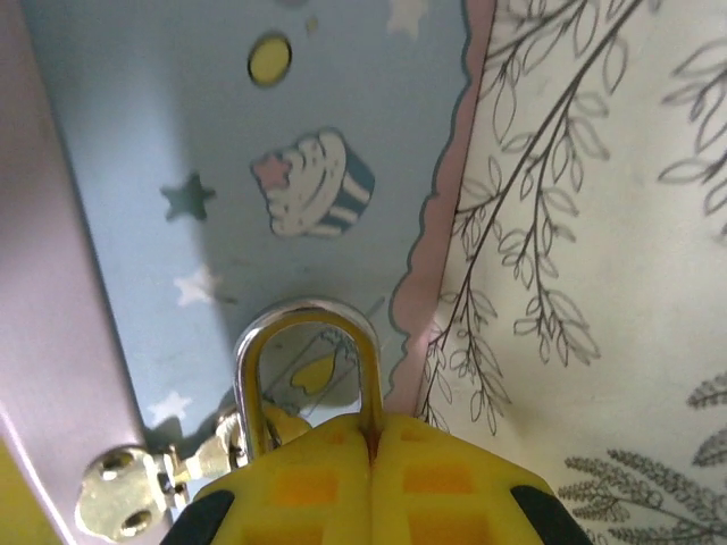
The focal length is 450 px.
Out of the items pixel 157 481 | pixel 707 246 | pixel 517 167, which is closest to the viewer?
pixel 707 246

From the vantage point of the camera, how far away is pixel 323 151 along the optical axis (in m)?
0.068

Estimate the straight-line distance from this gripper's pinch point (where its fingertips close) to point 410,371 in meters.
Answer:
0.018

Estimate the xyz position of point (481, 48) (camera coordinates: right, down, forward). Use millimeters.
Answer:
(18, -35, 69)

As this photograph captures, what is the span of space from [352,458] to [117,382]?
0.044m

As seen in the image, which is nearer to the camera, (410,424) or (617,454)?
(617,454)

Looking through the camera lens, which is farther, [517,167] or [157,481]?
[157,481]

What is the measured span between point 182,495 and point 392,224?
7.3 cm

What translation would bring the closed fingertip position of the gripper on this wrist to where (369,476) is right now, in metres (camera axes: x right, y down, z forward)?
(-0.001, -0.004, -0.026)

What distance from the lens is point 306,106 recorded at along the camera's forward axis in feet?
0.211

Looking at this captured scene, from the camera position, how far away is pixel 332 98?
65 mm

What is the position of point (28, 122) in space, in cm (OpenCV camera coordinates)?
(-4.3, -1.9, 5.6)

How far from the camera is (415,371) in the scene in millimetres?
104

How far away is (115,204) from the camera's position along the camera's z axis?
63 millimetres

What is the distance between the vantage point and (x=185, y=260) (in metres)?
0.070

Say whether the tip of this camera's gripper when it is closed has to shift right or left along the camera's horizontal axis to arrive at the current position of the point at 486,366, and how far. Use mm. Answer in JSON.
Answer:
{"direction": "right", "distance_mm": 22}

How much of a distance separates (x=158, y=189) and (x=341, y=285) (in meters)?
0.035

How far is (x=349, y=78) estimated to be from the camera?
64mm

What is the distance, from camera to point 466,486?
6.8 cm

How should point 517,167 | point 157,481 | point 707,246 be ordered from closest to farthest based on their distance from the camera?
point 707,246 < point 517,167 < point 157,481

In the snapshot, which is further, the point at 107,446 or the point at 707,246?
the point at 107,446

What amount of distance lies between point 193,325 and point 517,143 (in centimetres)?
6.1

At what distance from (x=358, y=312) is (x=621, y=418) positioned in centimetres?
4.5

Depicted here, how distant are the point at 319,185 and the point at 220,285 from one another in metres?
0.024

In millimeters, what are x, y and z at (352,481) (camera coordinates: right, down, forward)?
(-2, 31, 65)

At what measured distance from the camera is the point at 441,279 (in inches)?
3.59
